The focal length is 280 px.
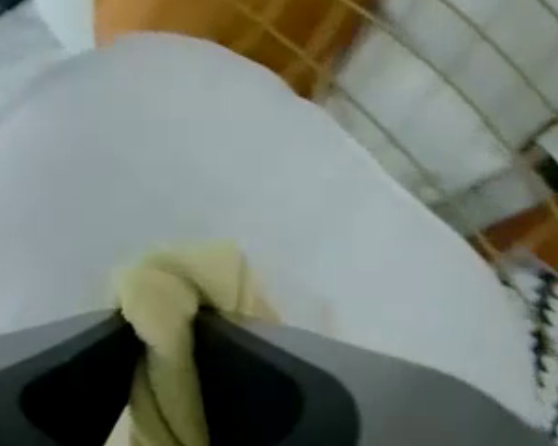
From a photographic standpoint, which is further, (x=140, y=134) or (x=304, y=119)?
(x=304, y=119)

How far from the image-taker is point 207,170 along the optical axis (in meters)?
0.143

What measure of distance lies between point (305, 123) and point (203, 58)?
7.7 centimetres

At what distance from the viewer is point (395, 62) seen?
1.206 feet

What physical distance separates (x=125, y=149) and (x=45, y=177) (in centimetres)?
4.6

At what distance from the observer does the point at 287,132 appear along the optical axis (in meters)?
0.169

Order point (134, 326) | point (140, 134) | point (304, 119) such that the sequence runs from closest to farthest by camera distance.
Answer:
point (134, 326), point (140, 134), point (304, 119)

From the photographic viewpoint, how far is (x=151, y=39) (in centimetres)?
13.6

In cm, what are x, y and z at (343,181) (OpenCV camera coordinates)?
(4.0, -2.5, 18.0)

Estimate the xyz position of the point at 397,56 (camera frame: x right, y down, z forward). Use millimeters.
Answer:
(179, -219, 362)

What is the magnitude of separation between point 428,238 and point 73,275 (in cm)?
21.2

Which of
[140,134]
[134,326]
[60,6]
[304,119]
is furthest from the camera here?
[60,6]

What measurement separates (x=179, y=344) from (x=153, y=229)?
0.185 ft

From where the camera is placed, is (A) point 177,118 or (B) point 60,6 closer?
(A) point 177,118

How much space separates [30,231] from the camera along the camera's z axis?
10.2cm

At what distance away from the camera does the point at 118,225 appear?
0.121 m

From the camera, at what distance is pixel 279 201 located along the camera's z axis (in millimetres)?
159

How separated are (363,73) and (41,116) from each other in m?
0.427

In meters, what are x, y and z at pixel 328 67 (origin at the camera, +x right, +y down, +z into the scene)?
(0.093, -0.245, 0.430)

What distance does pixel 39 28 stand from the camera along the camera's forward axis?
0.602 m

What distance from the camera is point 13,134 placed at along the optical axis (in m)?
0.100

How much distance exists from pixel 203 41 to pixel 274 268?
0.146 metres
